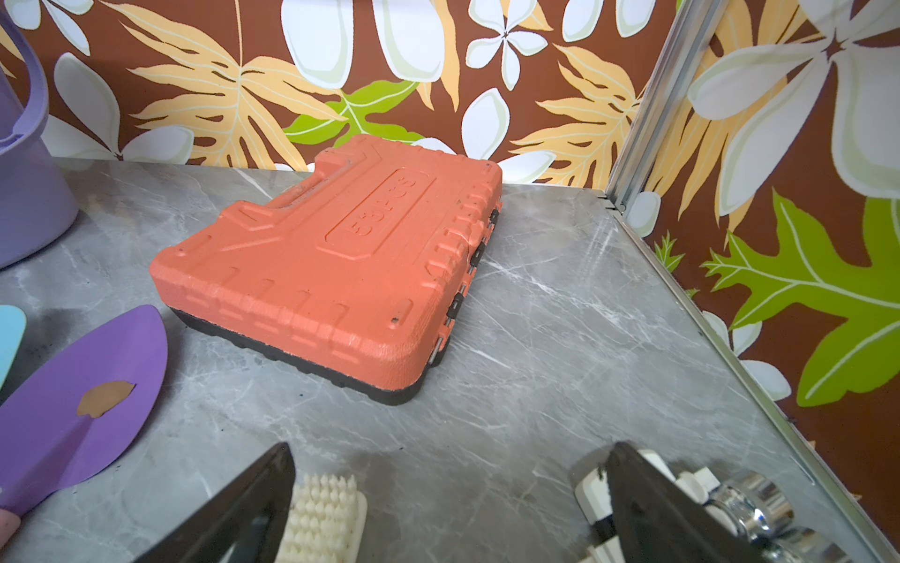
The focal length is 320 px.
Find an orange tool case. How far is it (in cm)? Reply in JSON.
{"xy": [331, 258], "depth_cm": 21.6}
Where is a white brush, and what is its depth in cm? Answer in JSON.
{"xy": [326, 516], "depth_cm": 13.8}
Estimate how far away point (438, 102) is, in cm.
41.7
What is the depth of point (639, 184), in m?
0.467
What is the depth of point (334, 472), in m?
0.175
